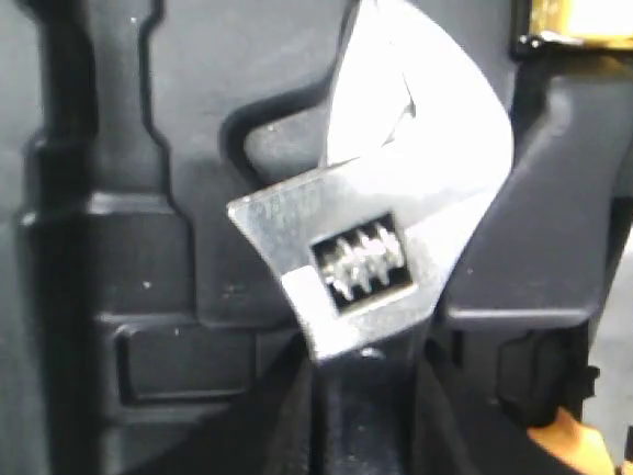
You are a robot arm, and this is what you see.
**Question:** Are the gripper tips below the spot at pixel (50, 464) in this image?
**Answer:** No.

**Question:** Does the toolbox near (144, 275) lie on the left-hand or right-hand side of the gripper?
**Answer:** From what I can see, left.

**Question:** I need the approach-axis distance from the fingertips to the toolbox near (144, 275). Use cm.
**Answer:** Roughly 0.8 cm ahead of the tips.

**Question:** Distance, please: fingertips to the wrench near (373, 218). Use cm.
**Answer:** That's about 4.5 cm.

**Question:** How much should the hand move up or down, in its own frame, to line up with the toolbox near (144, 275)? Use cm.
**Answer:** Shift 2.5 cm up.

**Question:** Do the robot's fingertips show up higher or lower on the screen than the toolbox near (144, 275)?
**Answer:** The robot's fingertips are lower in the image.

